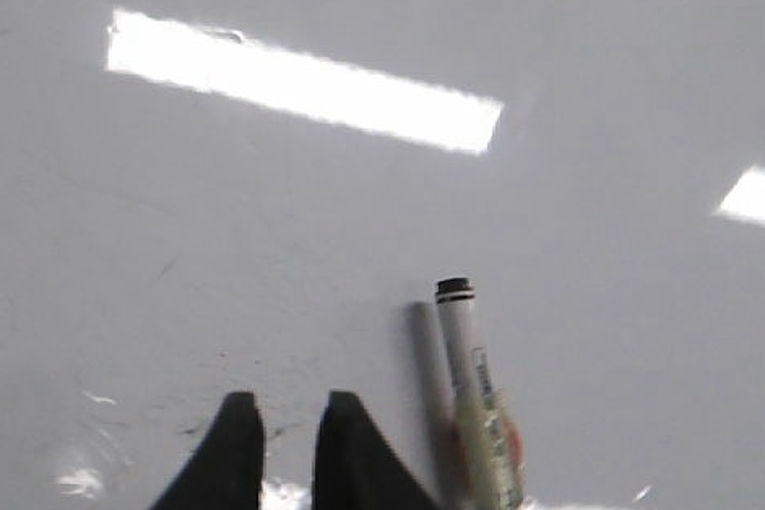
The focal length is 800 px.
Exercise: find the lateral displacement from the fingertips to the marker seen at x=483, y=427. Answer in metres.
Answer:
It's 0.073 m right.
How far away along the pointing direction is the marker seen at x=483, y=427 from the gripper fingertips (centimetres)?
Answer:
About 15.6 cm.
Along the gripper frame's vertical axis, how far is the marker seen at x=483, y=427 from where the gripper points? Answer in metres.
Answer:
You'd move 0.106 m down.
